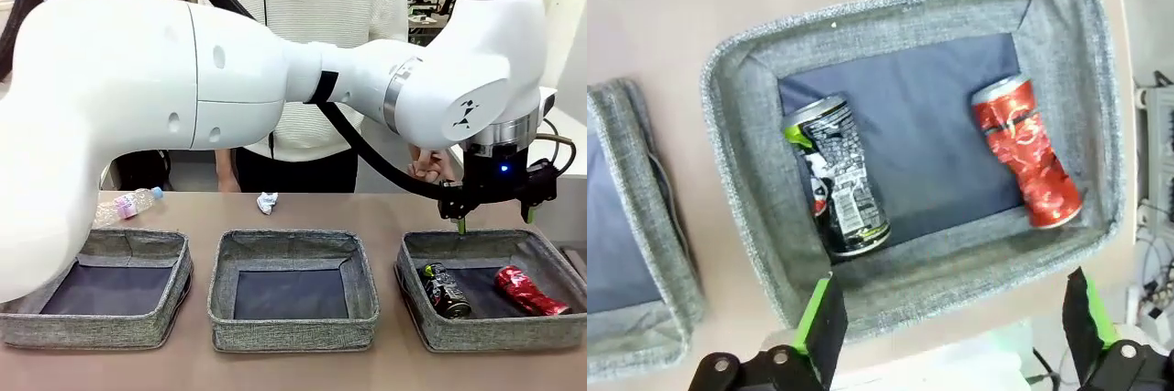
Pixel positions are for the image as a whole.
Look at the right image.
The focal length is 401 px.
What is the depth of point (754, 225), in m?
0.242
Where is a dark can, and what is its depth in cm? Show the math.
Pixel: (836, 176)
Endpoints: (812, 103), (862, 254)
Size in the image = sqrt((862 - 812)**2 + (254 - 103)**2) = 159 px
Actual size ~ 11.4 cm
Depth = focal length * actual size / size in the image = 401 * 11.4 / 159 = 28.8 cm
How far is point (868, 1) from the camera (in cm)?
21.6
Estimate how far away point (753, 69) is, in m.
0.272
